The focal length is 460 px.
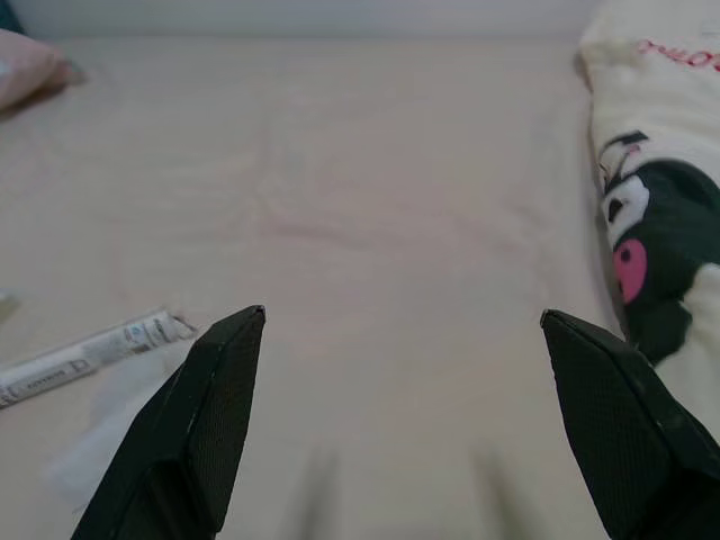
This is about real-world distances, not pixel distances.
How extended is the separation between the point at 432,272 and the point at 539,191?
0.13 meters

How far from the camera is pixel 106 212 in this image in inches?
16.55

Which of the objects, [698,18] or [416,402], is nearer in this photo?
[416,402]

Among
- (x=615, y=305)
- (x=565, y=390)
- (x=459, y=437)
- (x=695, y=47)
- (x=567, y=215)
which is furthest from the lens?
(x=695, y=47)

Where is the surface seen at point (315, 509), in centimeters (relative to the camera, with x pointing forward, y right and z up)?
(20.4, -2.1, -10.8)

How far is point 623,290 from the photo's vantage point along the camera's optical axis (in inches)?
10.37

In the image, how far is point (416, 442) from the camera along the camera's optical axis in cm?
22.1

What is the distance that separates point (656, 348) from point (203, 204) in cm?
35.8

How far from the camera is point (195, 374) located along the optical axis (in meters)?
0.08

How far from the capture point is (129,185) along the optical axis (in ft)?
1.49

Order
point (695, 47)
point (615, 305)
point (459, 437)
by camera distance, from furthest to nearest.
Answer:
point (695, 47) > point (615, 305) > point (459, 437)

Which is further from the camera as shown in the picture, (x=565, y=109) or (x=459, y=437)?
(x=565, y=109)

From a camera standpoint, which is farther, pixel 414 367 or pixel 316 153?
pixel 316 153

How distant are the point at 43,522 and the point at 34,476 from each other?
0.092 ft

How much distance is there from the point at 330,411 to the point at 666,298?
0.18 m

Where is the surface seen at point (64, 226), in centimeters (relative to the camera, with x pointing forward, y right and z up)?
(40.7, -26.5, 3.5)

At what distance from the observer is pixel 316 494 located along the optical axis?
20.9cm

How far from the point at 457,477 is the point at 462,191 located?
0.24 metres

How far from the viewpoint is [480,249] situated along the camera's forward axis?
32.8 cm

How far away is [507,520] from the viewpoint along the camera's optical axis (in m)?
0.19

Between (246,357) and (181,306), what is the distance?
0.24m

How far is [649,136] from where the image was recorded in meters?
0.33

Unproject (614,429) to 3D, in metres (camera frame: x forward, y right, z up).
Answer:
(0.079, 0.043, -0.028)
